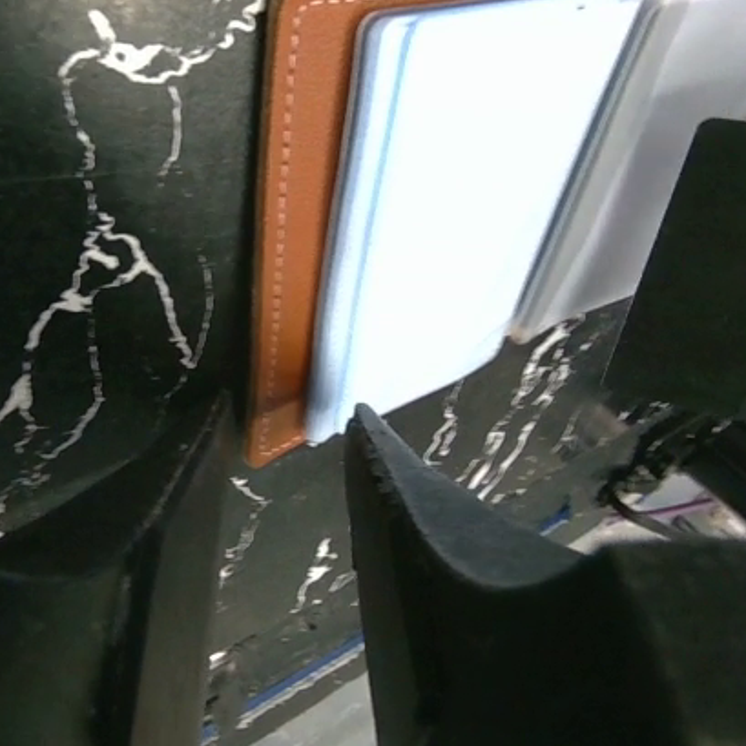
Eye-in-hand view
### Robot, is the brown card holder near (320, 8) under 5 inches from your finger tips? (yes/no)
yes

